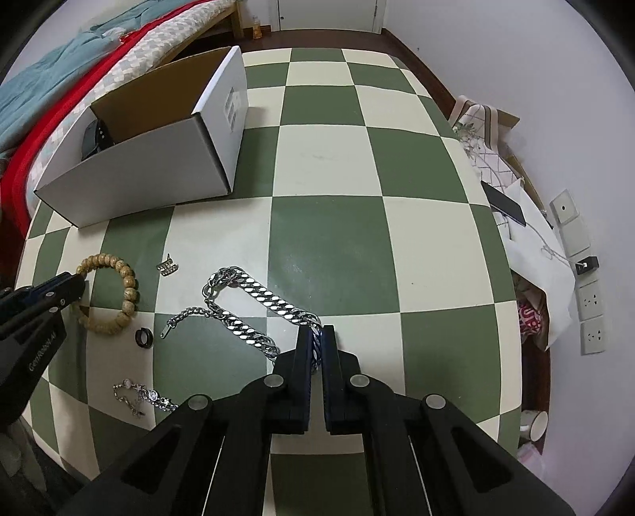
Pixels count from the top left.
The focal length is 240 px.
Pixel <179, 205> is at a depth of 15.5 cm.
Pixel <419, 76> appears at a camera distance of 102.2 cm.
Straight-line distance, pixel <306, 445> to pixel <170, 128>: 18.2 cm.
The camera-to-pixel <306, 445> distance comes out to 10.8 cm.
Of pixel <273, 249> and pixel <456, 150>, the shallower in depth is pixel <273, 249>.
